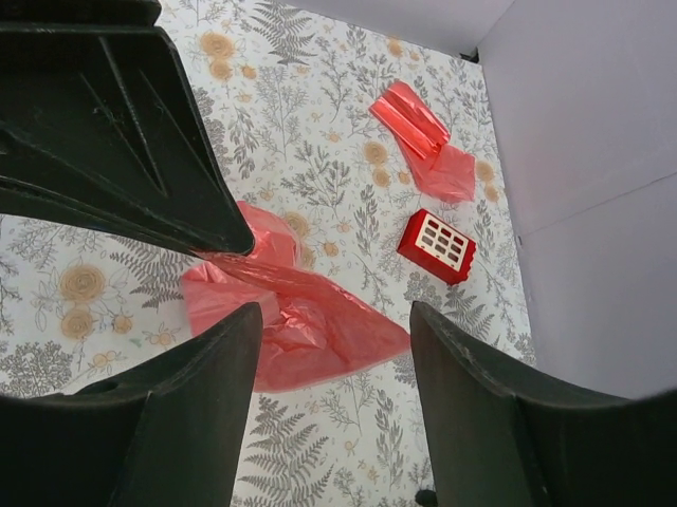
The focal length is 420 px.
Operator: The small red box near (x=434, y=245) is on the left or the right of the end effector? Format: JSON
Robot: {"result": "right"}
Operator: Tool tip moves 530 millimeters along its heading. Still short of the small red box afterwards? Format: JSON
Robot: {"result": false}
